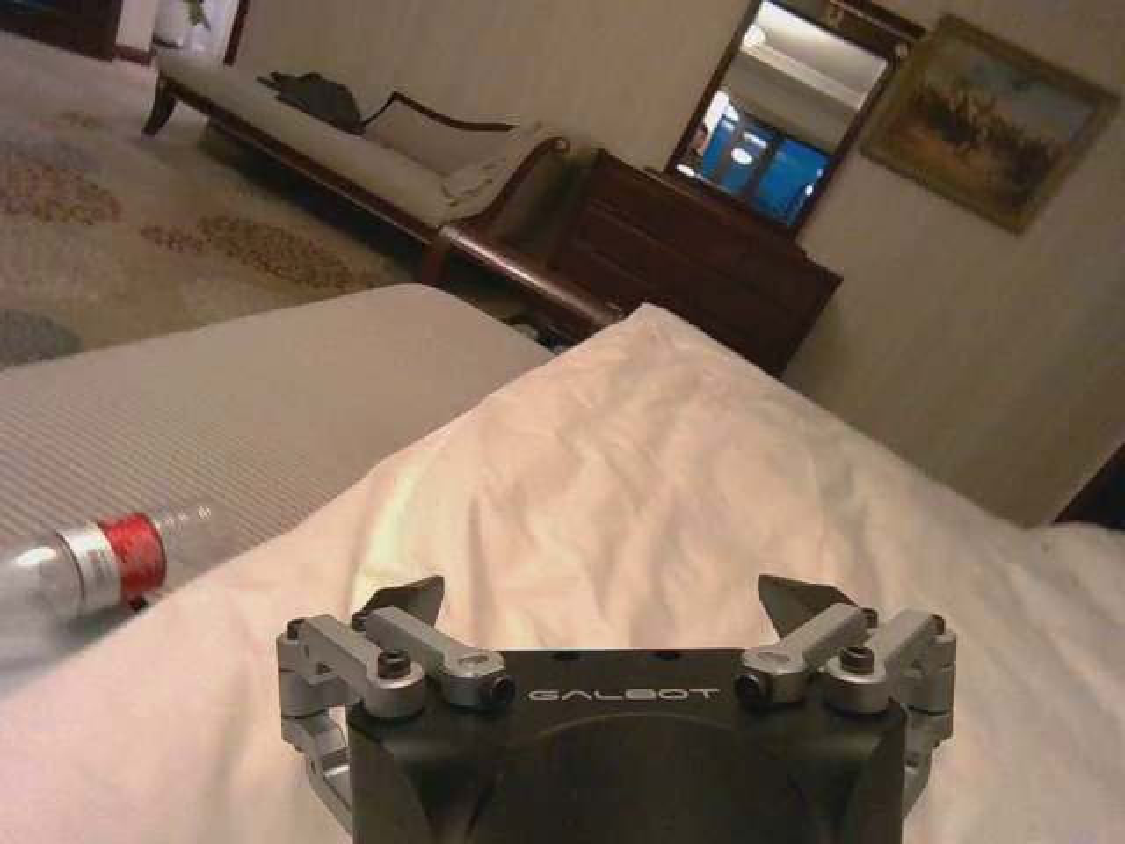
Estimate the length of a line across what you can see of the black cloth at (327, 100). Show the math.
Actual size: about 46.6 cm
Edge pixels: (271, 74), (359, 115)
Size in the image = sqrt((359 - 271)^2 + (115 - 74)^2) = 97 px
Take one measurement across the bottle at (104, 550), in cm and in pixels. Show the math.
Actual size: about 6.2 cm
Edge pixels: (95, 520), (120, 603)
Size in the image = sqrt((120 - 95)^2 + (603 - 520)^2) = 87 px
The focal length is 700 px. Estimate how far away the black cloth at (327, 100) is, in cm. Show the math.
Depth = focal length * actual size / size in the image = 700 * 46.6 / 97 = 336.3 cm
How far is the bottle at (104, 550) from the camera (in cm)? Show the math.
Depth = focal length * actual size / size in the image = 700 * 6.2 / 87 = 49.9 cm
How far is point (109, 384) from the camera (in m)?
0.754
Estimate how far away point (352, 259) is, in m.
2.875
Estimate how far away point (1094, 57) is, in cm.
274.9
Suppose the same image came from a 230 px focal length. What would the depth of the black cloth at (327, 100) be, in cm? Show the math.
Depth = focal length * actual size / size in the image = 230 * 46.6 / 97 = 110.5 cm
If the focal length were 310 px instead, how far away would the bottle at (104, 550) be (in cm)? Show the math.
Depth = focal length * actual size / size in the image = 310 * 6.2 / 87 = 22.1 cm
